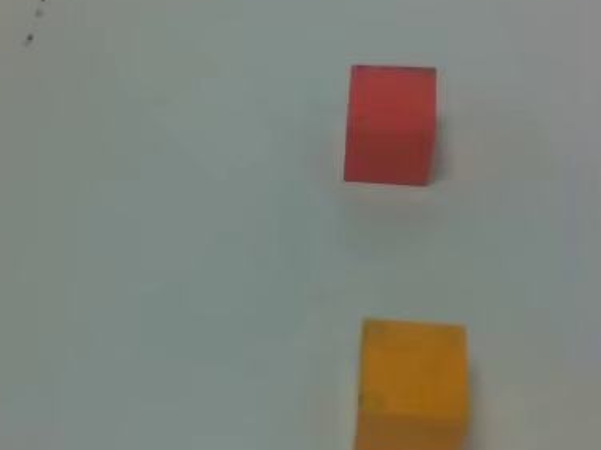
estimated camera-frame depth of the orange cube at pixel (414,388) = 14 inches
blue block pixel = not in view
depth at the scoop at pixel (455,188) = no scoop visible
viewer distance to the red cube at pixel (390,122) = 17 inches
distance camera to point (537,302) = 17 inches
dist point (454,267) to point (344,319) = 2 inches
